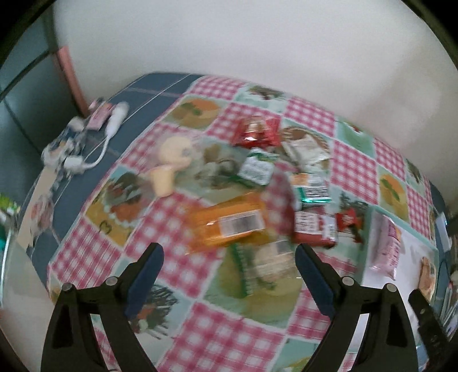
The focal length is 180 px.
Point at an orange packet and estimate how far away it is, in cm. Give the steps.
Location: (218, 225)
Edge pixels: (220, 203), (231, 242)
Size in the image = √((231 − 220)² + (242 − 203)²) = 41 px
True size ≈ 4.7 cm
Depth = focal length × true size / size in the image = 180 × 4.7 / 41 = 20.6 cm
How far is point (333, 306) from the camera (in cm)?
5.6
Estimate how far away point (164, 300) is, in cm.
18.1
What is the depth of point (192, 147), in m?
0.25
